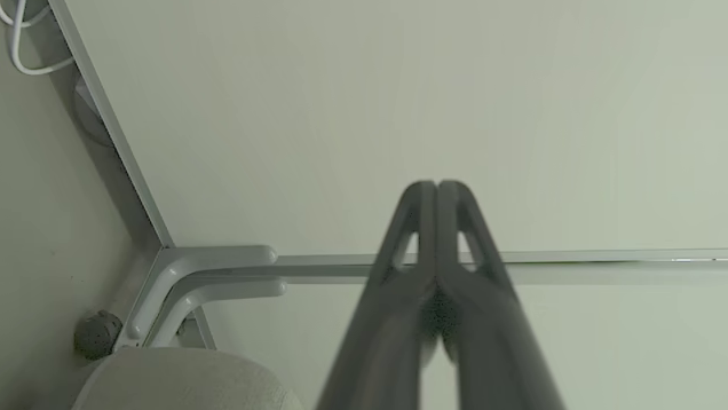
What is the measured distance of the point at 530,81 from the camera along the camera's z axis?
685 millimetres

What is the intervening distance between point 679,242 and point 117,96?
0.851 m

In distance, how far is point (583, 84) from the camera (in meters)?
0.675

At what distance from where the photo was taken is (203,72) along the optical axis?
0.737 m

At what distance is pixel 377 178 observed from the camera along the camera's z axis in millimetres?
821

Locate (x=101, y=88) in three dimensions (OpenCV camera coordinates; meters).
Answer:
(-0.340, -0.154, 0.775)

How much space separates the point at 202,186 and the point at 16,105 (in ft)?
0.816

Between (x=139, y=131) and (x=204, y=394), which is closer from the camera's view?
(x=204, y=394)

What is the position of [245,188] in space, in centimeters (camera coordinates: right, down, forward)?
(-17.1, -2.7, 86.3)

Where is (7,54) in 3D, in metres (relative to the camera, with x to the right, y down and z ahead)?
(-0.431, -0.185, 0.727)

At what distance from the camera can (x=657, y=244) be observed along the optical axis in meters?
0.840

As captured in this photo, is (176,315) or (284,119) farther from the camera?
(176,315)

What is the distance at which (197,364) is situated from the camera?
0.702 meters

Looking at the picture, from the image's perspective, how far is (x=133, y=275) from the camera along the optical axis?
3.243 feet

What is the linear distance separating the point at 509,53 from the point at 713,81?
0.883 feet

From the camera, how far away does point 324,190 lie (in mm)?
849

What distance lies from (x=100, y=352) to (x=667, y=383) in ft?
3.249

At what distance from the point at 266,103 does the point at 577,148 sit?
42.8 centimetres

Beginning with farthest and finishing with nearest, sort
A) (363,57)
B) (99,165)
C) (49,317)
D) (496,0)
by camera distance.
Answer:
(99,165)
(49,317)
(363,57)
(496,0)

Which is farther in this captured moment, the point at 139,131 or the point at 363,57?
the point at 139,131

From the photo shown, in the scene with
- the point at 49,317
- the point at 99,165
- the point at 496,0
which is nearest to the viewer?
the point at 496,0

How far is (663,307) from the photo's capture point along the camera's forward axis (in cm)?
91.1

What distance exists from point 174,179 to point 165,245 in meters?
0.154
